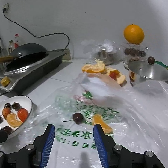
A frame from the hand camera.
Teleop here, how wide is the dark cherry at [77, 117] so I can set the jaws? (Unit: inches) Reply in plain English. It's about 1.1 inches across.
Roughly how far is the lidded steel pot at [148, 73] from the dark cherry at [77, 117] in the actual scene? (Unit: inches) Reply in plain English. It comes to 10.5 inches.
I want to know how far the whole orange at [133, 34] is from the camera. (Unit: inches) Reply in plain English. Approximately 13.4 inches.
